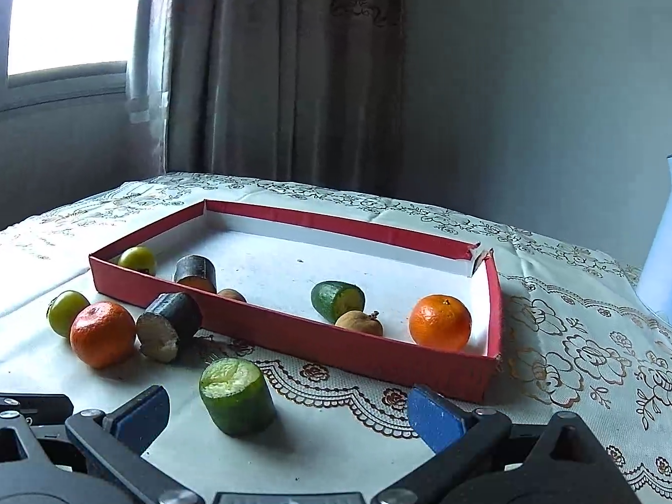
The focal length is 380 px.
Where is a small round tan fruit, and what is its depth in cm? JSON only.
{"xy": [365, 319], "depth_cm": 23.6}
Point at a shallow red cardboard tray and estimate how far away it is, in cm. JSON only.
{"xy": [460, 376], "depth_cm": 19.7}
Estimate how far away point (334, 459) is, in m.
0.172
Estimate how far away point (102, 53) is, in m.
0.746
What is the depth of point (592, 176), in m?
0.754
